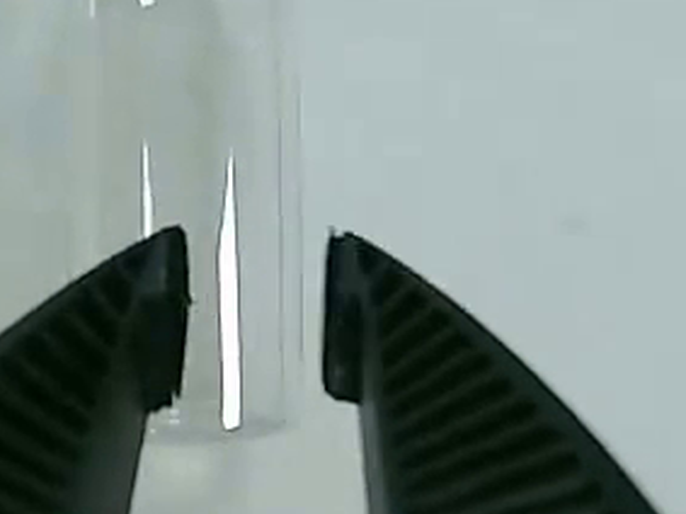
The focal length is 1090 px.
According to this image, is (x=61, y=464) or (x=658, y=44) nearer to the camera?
(x=61, y=464)

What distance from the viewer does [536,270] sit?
0.834 ft

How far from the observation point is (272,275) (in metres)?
0.23

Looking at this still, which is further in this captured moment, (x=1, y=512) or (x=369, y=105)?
(x=369, y=105)

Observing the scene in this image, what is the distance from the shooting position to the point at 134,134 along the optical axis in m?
0.23

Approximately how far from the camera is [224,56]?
0.764ft

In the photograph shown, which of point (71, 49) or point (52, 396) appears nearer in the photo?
point (52, 396)

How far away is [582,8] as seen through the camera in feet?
0.86

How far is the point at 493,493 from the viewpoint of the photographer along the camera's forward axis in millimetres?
96

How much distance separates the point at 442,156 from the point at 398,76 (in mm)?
21

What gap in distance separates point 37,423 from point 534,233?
0.556 ft

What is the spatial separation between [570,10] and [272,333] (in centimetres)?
10.6

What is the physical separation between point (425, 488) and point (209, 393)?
13.8 centimetres

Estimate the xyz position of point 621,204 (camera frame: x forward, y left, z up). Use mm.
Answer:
(263, -66, 13)

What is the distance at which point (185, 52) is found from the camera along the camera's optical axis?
23.0 centimetres

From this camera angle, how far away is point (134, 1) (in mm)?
227

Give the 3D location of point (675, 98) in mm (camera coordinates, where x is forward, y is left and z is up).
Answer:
(270, -81, 39)
